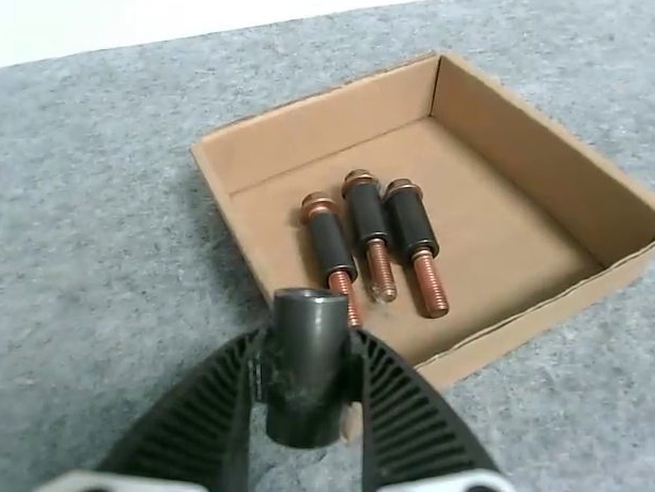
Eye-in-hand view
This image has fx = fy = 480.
The distance from the camera to the black sleeve at (303, 357) is 108 mm.
The straight-line distance between the point at (510, 267) and the black sleeve at (303, 357) is 147 mm.
Measured from the camera, the cardboard box at (534, 166) is 242 mm away.
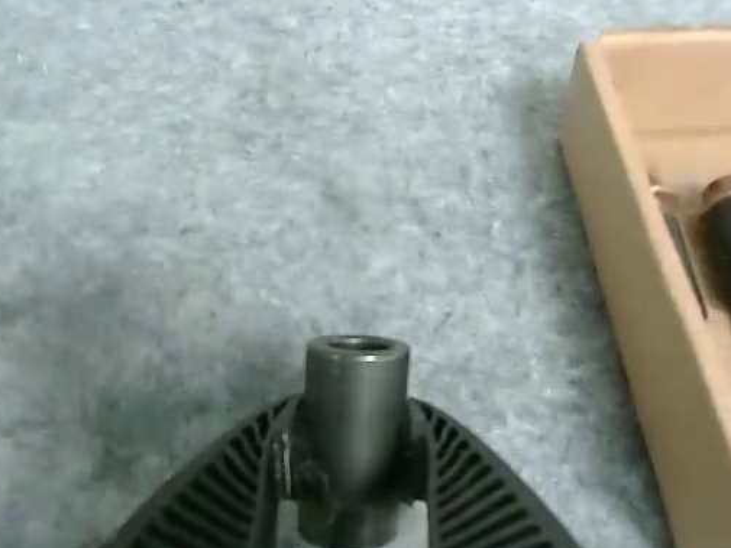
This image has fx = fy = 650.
The distance from the camera to the short dark tube-shaped sleeve at (355, 435) is 113 mm.
The straight-line distance between the short dark tube-shaped sleeve at (355, 435) and the point at (136, 409) is 87 mm.
Measured from the camera, the point at (142, 473) is 166 mm away.
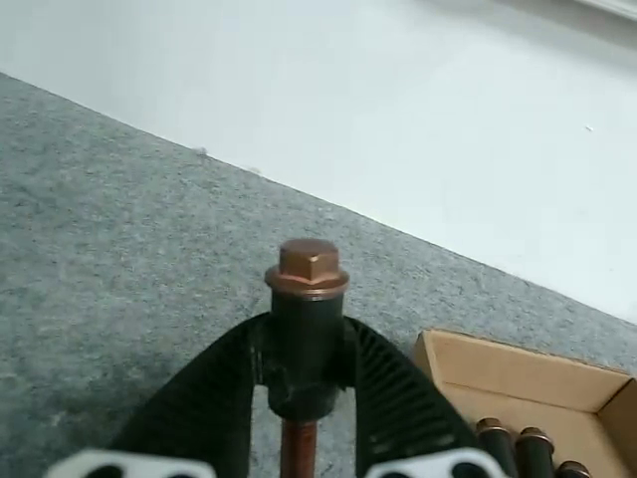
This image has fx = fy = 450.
The distance from the camera to the bolt at (308, 268) is 111 mm.
The straight-line distance between the bolt at (308, 268) and the black sleeve at (308, 320) is 13 mm.
Measured from the camera, the point at (560, 414) is 306 mm away.
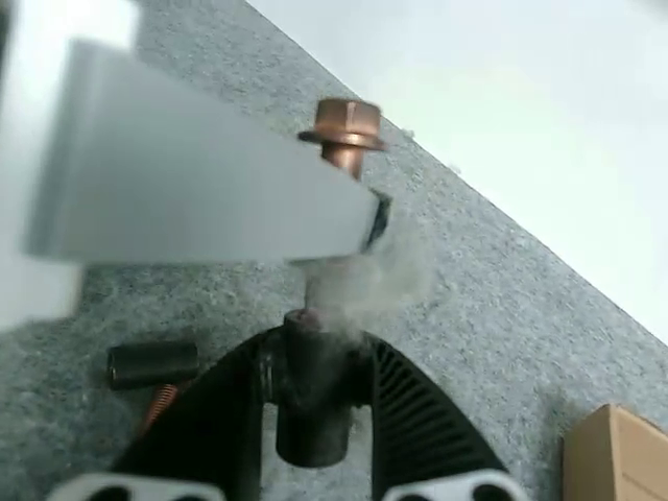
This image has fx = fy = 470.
The distance from the camera to the black sleeve at (310, 419) is 106 mm.
The straight-line distance between the point at (433, 159) and the spare sleeve at (151, 365) is 368 mm.
Measured from the camera, the spare sleeve at (151, 365) is 195 mm away.
